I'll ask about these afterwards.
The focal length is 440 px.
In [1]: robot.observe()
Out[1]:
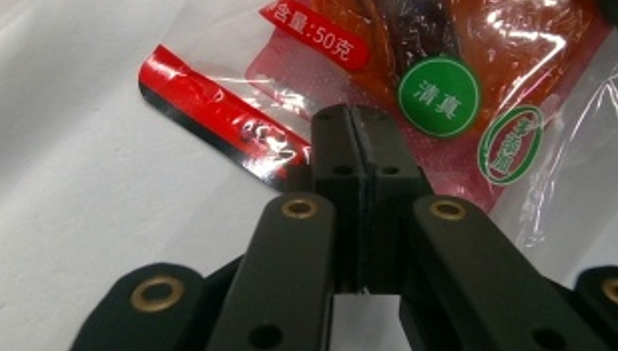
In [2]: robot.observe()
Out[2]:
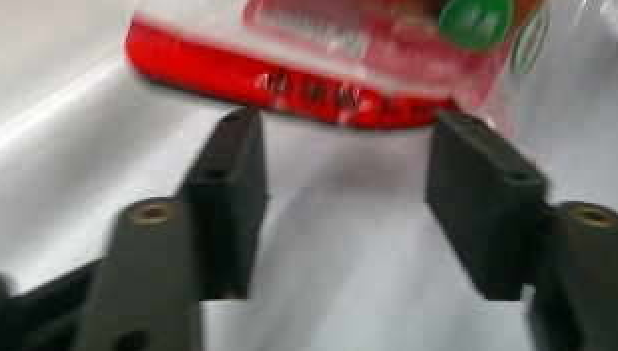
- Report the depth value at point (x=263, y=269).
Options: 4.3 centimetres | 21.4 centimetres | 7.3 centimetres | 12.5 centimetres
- 12.5 centimetres
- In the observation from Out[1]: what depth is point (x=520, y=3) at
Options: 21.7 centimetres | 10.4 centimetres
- 10.4 centimetres
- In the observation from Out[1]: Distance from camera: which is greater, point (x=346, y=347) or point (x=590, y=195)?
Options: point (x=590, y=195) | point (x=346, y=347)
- point (x=590, y=195)
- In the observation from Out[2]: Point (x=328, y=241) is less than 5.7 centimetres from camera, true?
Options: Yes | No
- No
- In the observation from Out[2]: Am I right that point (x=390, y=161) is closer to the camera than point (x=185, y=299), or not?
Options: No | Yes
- No
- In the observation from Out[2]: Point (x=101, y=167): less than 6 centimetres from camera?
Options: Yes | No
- No
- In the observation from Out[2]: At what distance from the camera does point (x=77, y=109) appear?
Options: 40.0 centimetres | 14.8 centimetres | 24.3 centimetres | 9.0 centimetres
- 14.8 centimetres
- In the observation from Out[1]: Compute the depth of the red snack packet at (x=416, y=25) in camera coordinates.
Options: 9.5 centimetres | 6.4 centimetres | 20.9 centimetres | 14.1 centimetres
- 9.5 centimetres
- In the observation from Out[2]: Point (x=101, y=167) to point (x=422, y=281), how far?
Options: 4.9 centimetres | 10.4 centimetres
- 10.4 centimetres
